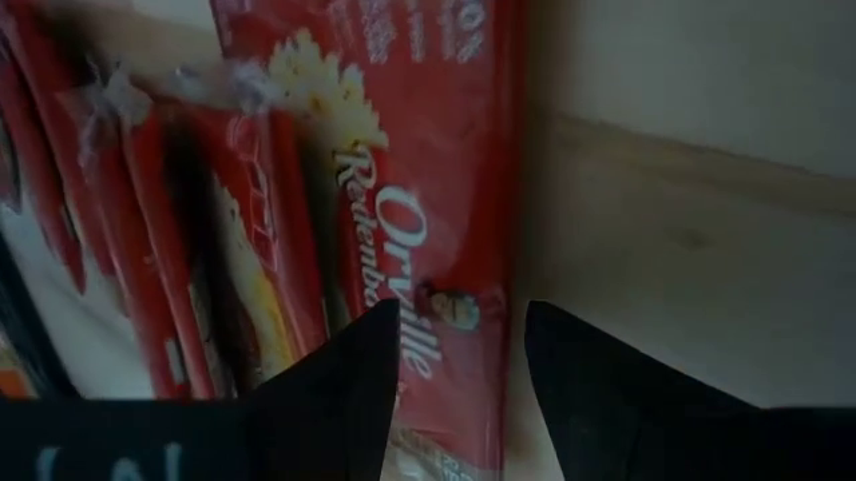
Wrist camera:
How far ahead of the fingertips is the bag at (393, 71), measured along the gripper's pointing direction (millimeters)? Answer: ~13 mm
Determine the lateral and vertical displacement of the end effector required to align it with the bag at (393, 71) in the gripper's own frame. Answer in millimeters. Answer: Left: 19 mm, then up: 59 mm
